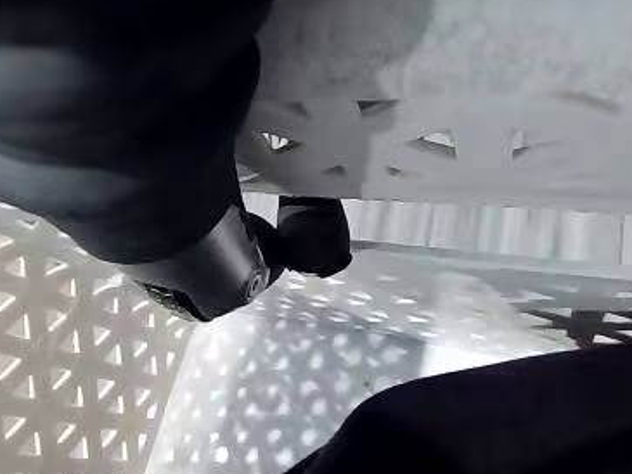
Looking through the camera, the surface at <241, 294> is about 4.1 inches away.
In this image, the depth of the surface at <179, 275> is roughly 3.4 inches.
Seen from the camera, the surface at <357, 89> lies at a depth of 3.0 inches.
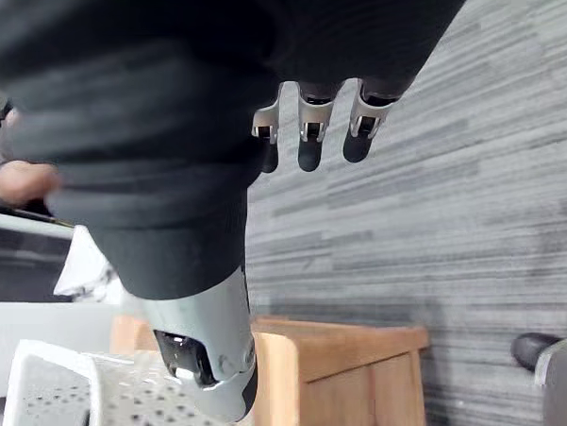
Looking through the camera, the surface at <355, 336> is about 13.4 inches away.
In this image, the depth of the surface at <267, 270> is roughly 35.6 inches.
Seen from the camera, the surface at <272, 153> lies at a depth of 6.9 inches.
